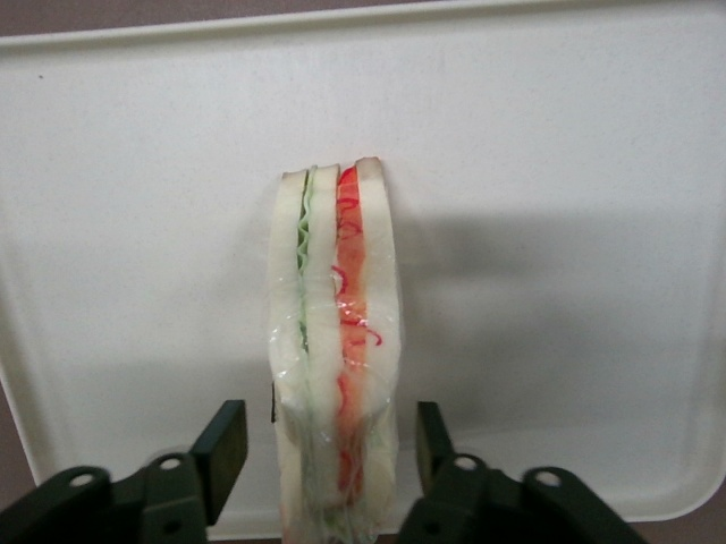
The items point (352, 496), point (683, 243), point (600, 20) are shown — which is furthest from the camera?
point (683, 243)

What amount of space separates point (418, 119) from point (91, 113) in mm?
148

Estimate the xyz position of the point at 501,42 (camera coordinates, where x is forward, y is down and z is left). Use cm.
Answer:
(18.8, -10.1, -5.8)

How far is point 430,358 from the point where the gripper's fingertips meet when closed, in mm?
81

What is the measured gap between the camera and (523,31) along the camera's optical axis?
0.19 m

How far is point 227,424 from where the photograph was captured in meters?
0.14

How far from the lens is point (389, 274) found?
6.13 inches

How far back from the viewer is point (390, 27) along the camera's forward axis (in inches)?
7.37

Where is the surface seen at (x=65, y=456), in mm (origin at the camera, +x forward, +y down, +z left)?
(250, 102, 172)

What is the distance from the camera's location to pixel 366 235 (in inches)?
6.35

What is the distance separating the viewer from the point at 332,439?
14.4 cm

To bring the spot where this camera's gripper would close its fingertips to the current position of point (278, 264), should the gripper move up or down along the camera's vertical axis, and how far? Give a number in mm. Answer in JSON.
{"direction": "up", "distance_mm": 57}

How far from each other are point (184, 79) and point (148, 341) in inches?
5.16

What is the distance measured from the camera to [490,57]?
19.0 centimetres

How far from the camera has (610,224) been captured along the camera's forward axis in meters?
0.21

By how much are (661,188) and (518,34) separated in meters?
0.10

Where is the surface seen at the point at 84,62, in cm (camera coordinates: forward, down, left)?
(19.3, -9.5, 12.4)

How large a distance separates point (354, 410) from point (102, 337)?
16.1 centimetres

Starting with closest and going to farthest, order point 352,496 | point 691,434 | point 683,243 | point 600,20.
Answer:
1. point 352,496
2. point 600,20
3. point 683,243
4. point 691,434

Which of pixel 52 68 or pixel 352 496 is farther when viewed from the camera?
pixel 52 68

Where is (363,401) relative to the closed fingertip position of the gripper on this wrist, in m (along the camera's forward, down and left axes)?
(-0.021, -0.012, -0.011)

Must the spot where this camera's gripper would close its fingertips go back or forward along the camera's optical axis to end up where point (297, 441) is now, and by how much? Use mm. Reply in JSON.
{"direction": "back", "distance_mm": 18}

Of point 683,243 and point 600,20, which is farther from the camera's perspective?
point 683,243

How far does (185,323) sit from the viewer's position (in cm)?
22.6

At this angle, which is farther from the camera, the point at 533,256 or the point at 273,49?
the point at 533,256

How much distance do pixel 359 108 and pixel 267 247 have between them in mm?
78

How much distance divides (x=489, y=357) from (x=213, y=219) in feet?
0.51
